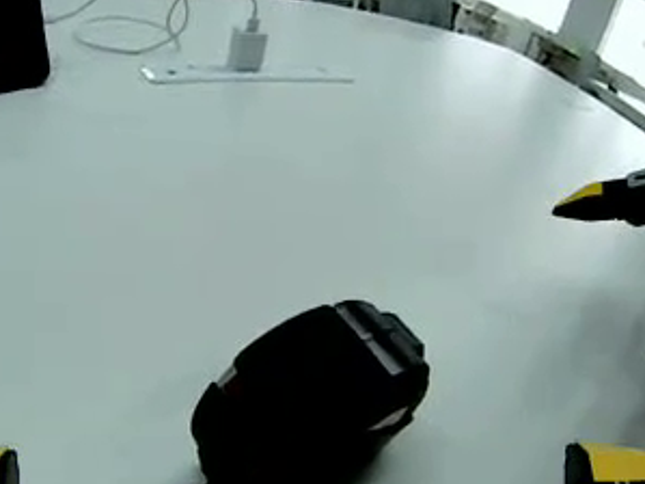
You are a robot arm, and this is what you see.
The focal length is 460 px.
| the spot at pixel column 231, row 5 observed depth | 876mm. |
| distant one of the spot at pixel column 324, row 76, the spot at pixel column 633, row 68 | The spot at pixel column 633, row 68. |
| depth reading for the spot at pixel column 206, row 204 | 317mm. |
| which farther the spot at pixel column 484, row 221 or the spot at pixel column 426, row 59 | The spot at pixel column 426, row 59. |
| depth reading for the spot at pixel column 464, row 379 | 255mm. |
